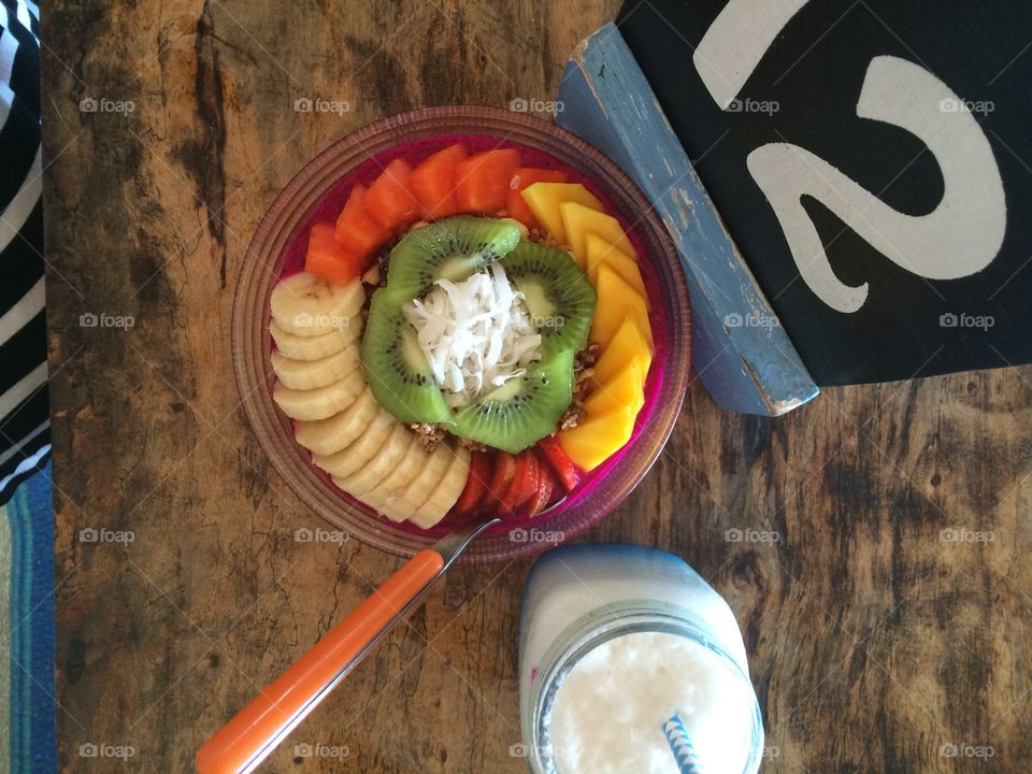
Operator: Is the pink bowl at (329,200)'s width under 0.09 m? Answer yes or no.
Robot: No.
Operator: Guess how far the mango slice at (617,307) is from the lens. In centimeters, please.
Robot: 44.8 cm.
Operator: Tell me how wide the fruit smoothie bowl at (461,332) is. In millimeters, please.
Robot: 171 mm.
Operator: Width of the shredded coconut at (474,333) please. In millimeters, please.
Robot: 43 mm.
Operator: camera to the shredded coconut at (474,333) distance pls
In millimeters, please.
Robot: 442 mm.
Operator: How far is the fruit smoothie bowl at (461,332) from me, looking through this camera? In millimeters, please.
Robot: 438 mm.
